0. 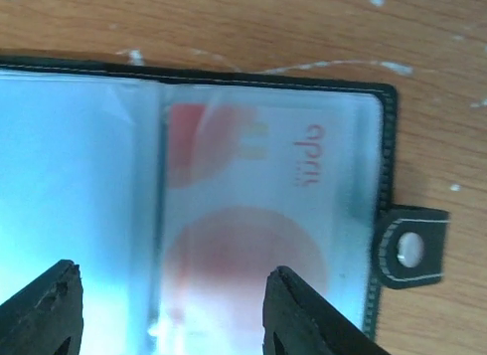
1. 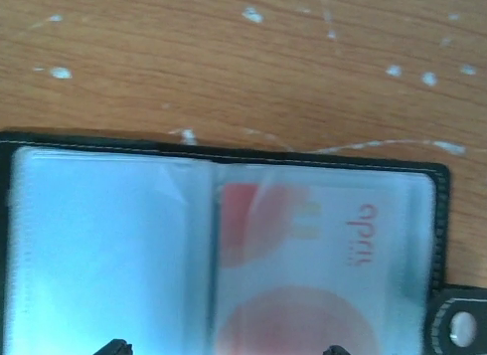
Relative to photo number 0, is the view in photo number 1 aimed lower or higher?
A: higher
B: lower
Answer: A
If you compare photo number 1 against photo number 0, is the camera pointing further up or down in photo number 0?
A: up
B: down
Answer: B
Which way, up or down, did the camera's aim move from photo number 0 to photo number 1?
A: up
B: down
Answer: A
